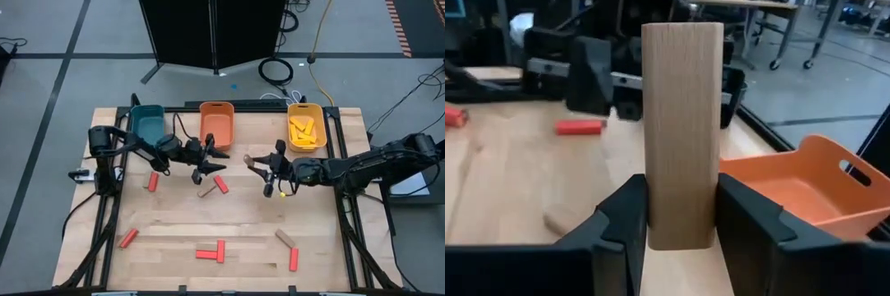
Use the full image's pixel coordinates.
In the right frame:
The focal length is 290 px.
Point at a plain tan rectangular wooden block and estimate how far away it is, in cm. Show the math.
Pixel: (682, 122)
Opposite edges: (682, 23), (682, 248)
Size in pixels = 248 - 23 = 225 px
Physical size ~ 7.5 cm
Depth = focal length * physical size / size in pixels = 290 * 7.5 / 225 = 9.7 cm
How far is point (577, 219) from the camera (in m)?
0.34
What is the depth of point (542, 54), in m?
0.23
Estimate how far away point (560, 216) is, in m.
0.33
